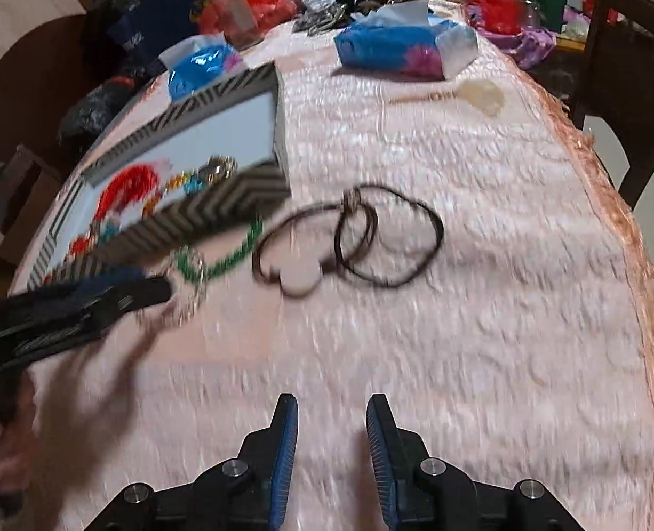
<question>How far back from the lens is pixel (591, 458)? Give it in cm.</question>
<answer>approximately 8.9 cm</answer>
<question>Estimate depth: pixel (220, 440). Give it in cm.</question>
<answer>approximately 14.5 cm</answer>
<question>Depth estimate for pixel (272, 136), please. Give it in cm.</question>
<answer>approximately 28.6 cm</answer>
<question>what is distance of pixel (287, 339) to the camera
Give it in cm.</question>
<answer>approximately 16.7 cm</answer>
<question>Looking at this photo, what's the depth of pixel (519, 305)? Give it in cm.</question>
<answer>approximately 14.2 cm</answer>
